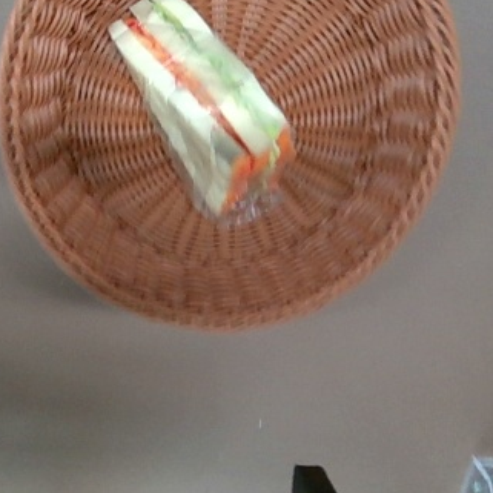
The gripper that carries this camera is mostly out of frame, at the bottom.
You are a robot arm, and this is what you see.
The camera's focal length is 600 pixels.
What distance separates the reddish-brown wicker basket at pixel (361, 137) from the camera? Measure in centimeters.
42.0 centimeters
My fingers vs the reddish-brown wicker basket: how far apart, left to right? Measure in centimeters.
Right 15.2 centimeters
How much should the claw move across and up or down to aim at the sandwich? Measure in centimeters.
Right 3.2 centimeters and up 11.1 centimeters
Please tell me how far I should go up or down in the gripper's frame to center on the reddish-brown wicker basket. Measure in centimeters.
Up 11.1 centimeters
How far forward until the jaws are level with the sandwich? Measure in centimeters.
17.7 centimeters
